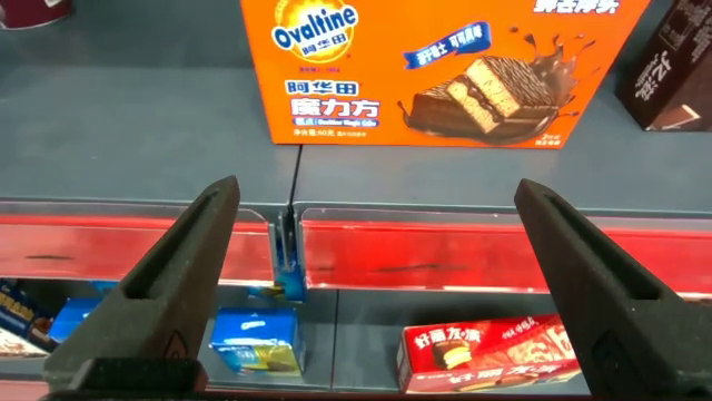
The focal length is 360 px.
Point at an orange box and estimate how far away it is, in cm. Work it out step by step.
Pixel: (418, 72)
Opposite edges: (257, 74), (604, 74)
Apparent span = 604 - 257 = 347 px
Real span ~ 17.6 cm
Distance from the camera = focal length * real span / apparent span = 360 * 17.6 / 347 = 18.3 cm
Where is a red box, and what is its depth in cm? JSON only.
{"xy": [468, 357], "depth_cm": 43.3}
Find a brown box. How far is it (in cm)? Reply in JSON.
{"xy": [665, 87], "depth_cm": 21.3}
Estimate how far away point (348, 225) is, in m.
0.19
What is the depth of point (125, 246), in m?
0.20
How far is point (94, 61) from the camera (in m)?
0.28
